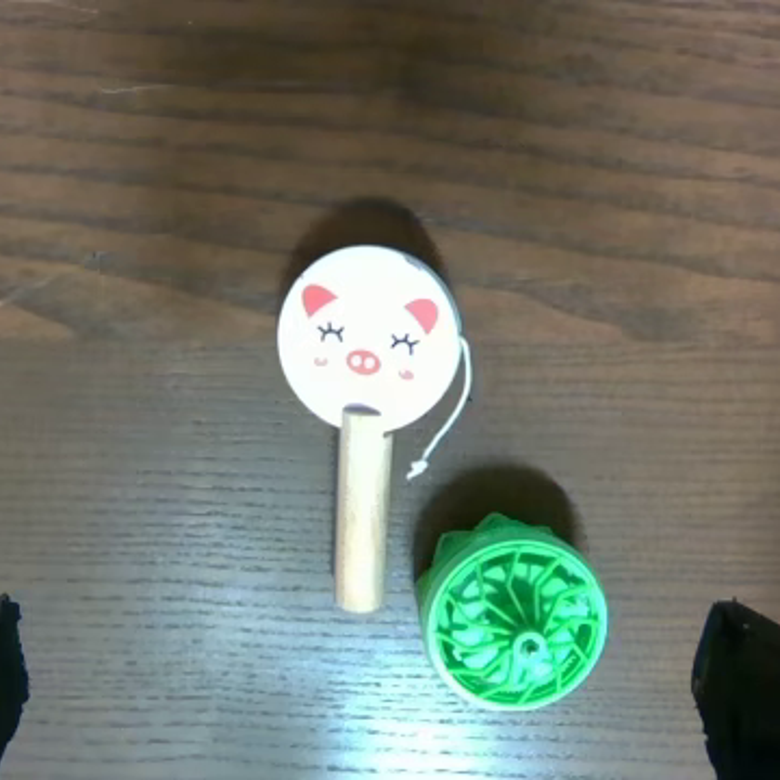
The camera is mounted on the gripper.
(1) On which side, left or right, of the fingers is the round green ridged toy near (510,596)?
Solution: Right
(2) What is the remaining forward travel for the fingers to reach the round green ridged toy near (510,596) in m?
Solution: 0.08 metres
(3) How far must I push the gripper forward so the fingertips line up with the white pig-face paddle near (371,345) in m?
Solution: 0.10 metres
(4) The wooden handle near (367,443) — how far ahead of the fingertips along the approach axis in m?
Solution: 0.09 metres
